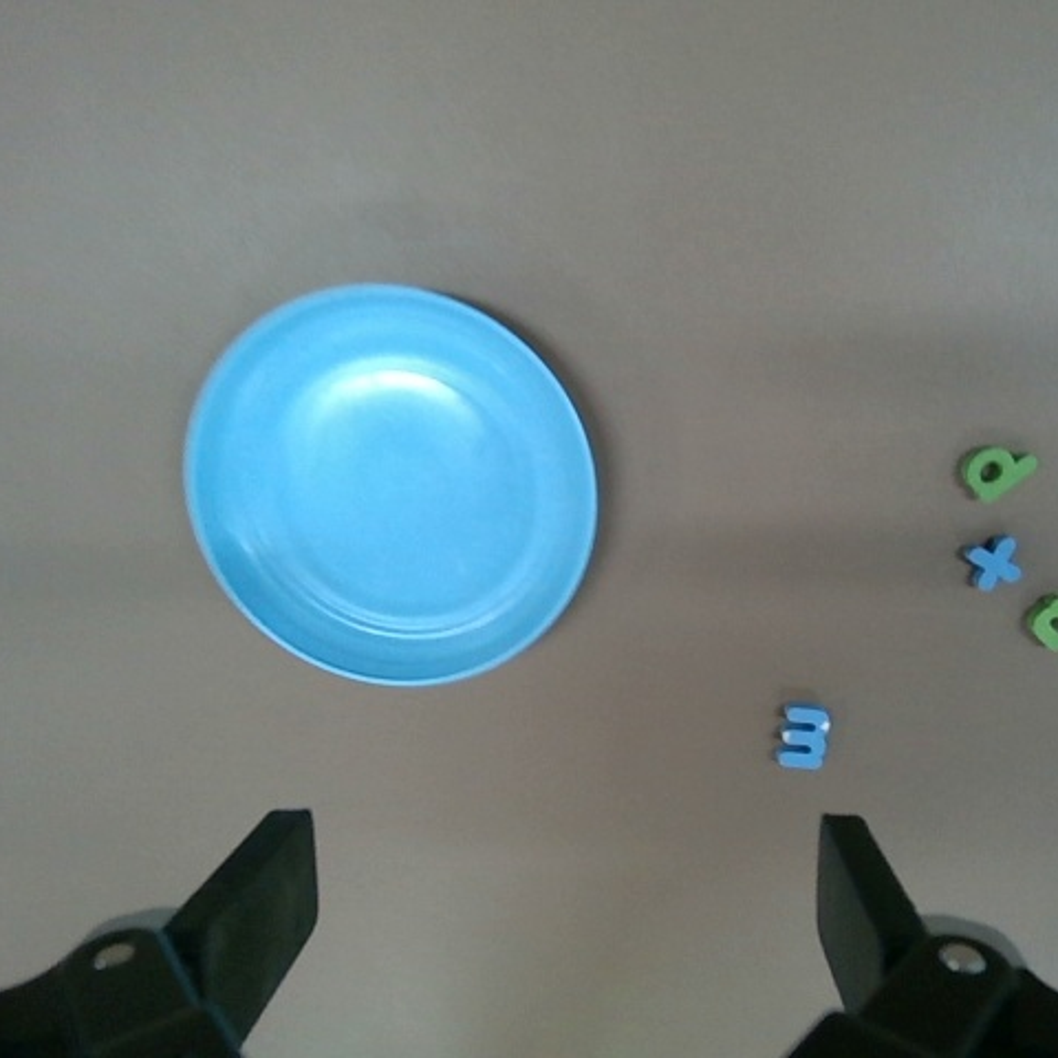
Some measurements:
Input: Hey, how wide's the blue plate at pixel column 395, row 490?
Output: around 19.8 centimeters
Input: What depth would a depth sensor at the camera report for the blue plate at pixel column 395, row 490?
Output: around 43.5 centimeters
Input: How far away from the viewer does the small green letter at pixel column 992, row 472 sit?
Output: around 43.1 centimeters
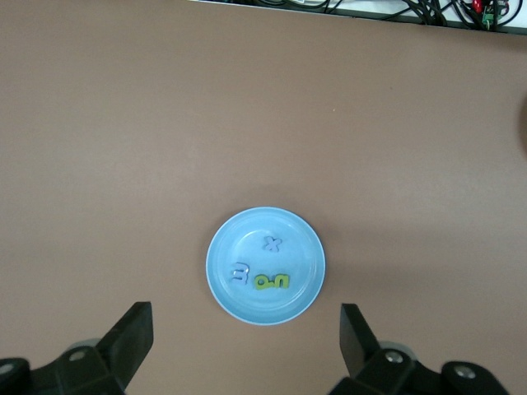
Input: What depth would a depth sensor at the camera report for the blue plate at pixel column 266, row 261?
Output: around 55.6 centimeters
